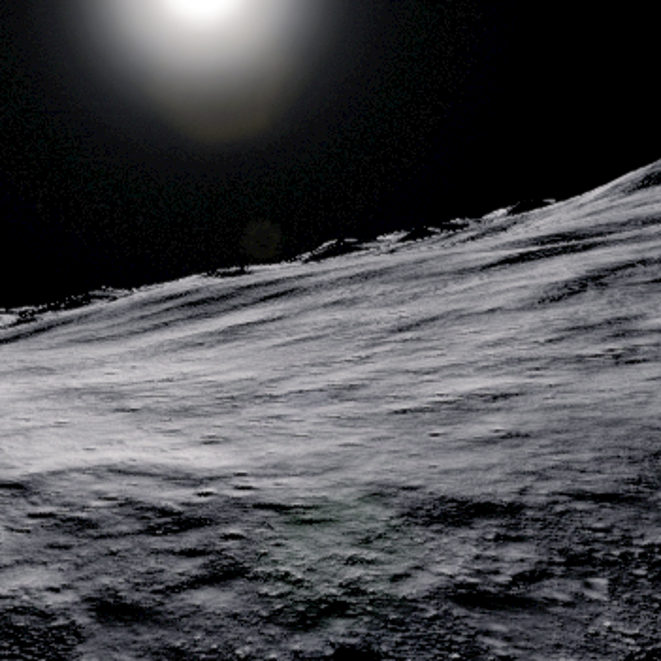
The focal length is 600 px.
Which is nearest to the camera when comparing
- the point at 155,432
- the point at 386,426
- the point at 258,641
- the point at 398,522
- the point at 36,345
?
the point at 258,641

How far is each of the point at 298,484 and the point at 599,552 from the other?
21.3 feet

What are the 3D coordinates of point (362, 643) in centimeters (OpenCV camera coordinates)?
(41, 446, 882)

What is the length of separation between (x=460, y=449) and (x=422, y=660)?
771cm

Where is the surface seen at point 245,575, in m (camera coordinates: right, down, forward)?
(-1.53, 4.29, 10.61)

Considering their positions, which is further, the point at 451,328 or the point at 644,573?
the point at 451,328

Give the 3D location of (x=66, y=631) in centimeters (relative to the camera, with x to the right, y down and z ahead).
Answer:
(-414, 471, 924)

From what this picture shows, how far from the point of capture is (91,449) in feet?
58.1

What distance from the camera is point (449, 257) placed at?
8065cm

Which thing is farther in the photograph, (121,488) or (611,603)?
(121,488)

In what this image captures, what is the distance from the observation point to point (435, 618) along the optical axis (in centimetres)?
925

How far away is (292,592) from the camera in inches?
394

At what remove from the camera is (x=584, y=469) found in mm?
13775

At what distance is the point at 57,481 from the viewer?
49.6 ft

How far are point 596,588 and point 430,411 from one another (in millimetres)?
9533

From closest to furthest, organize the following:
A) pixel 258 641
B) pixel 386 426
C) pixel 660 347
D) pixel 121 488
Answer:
pixel 258 641 < pixel 121 488 < pixel 386 426 < pixel 660 347

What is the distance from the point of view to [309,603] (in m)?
9.71

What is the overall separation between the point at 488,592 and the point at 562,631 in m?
1.19

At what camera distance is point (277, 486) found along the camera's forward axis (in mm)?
14400

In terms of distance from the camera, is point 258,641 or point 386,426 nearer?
point 258,641

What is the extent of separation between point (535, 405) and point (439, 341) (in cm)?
1229

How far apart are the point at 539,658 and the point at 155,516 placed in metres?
7.97

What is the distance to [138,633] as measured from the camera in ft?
30.2
